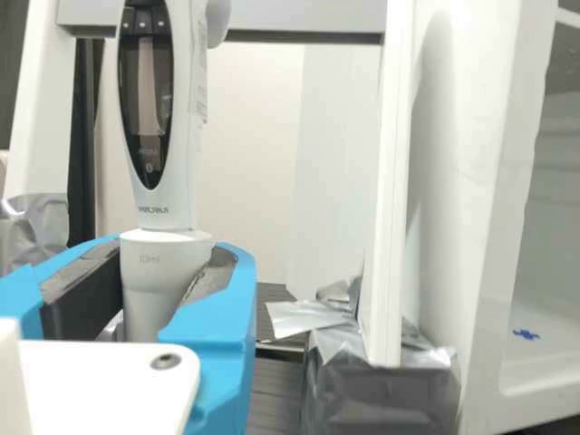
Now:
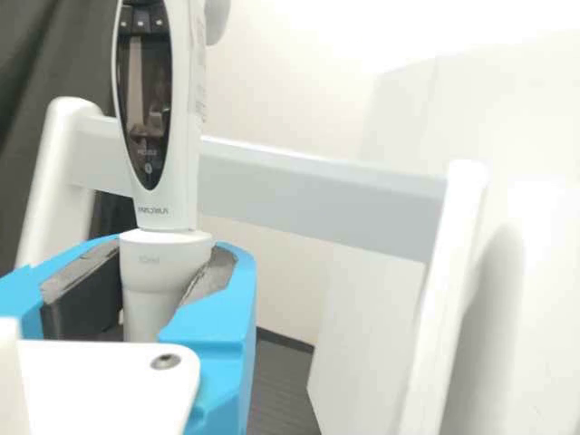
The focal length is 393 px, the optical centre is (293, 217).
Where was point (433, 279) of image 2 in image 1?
[389, 40]
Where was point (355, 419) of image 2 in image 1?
[336, 263]
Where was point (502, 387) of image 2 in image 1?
[451, 130]
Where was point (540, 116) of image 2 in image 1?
out of view
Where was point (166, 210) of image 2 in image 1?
moved
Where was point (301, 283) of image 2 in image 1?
[261, 242]
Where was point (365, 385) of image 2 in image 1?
[341, 229]
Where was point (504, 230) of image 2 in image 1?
[435, 18]
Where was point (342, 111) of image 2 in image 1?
[278, 72]
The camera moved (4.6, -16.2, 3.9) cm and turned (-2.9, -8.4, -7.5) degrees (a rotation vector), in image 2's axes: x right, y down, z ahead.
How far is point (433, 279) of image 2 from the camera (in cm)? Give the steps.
In image 1: (389, 40)
Lens distortion: small
Without the rotation = (389, 40) rotated by (2.9, 8.4, 7.5) degrees = (482, 24)
Parallax in y = 24 − 279 = -255 px
Pixels from centre = 24 − 217 = -193 px
Depth = (focal length × move down − pixels from centre × move ahead) ÷ parallax = (393 × (-16.2) − (-193) × 3.9) ÷ (-255) = (-6366.6 − (-752.7)) ÷ (-255) = -5613.9 ÷ (-255) = 22.0 cm
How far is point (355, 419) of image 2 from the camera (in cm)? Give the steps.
In image 1: (336, 263)
Lens distortion: small
Without the rotation = (336, 263) rotated by (2.9, 8.4, 7.5) degrees = (390, 253)
Parallax in y = 253 − 419 = -166 px
Pixels from centre = 253 − 217 = 36 px
Depth = (focal length × move down − pixels from centre × move ahead) ÷ parallax = (393 × (-16.2) − 36 × 3.9) ÷ (-166) = (-6366.6 − 140.4) ÷ (-166) = -6507 ÷ (-166) = 39.2 cm
